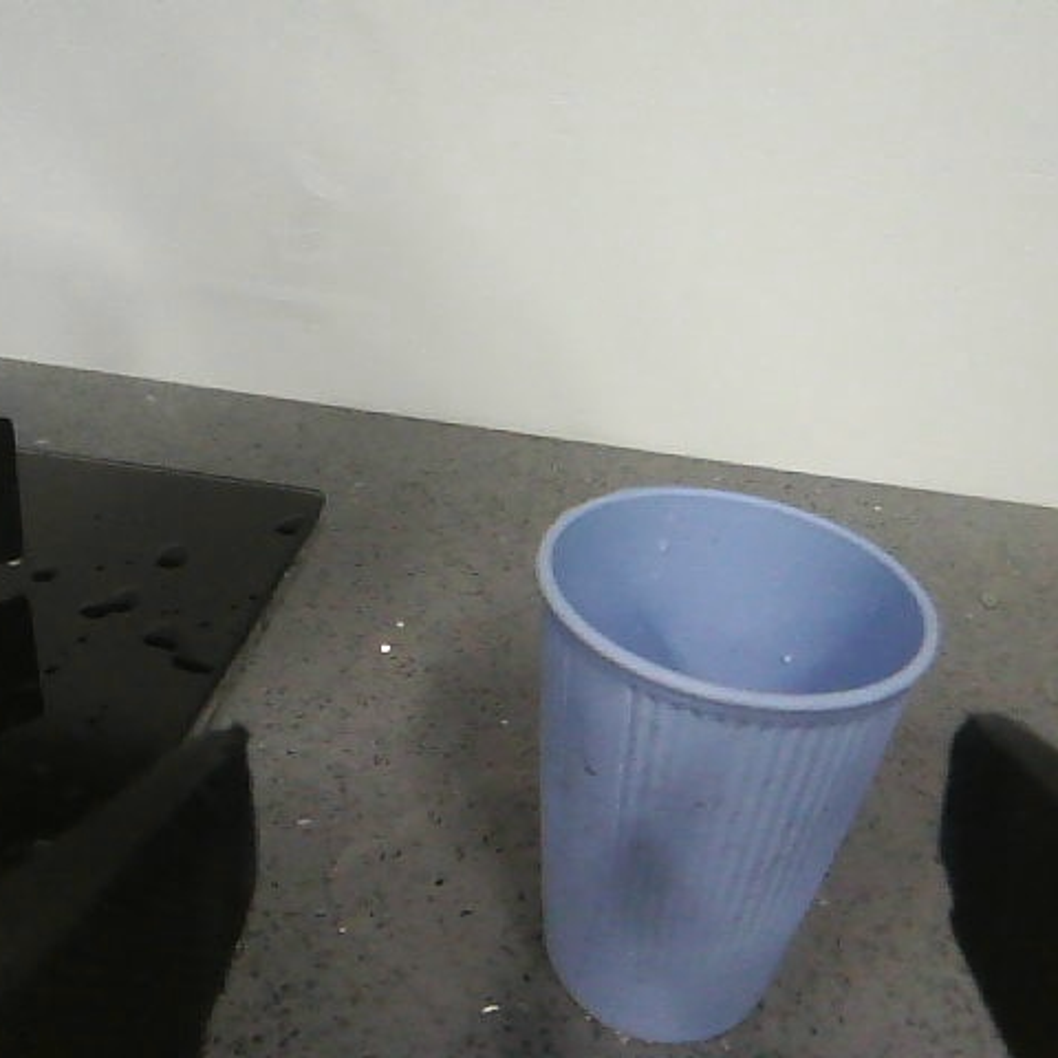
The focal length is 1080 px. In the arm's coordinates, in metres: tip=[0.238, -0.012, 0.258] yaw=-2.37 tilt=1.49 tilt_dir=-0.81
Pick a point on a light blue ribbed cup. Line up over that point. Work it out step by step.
Light blue ribbed cup: at (737, 644)
Spot straight below the gripper: below the picture
Offset right in the picture ≈ 0.039 m
Offset up in the picture ≈ 0.132 m
Picture right, in the arm's axes = (cos(yaw), sin(yaw)) = (cos(-2.37), sin(-2.37)) = (-0.717, -0.697)
Picture up, in the arm's axes = (-sin(yaw), cos(yaw)) = (0.697, -0.717)
Move = offset right · picture right + offset up · picture up = 0.039 · (-0.717, -0.697) + 0.132 · (0.697, -0.717) = (0.064, -0.122) m
Target = tip + move = (0.238, -0.012) + (0.064, -0.122) = (0.302, -0.134) m
Length of the move = √(0.064² + (-0.122)²) = 0.138 m
Lined up before moving (within 0.02 m)? 0.138 ≥ 0.02, so no
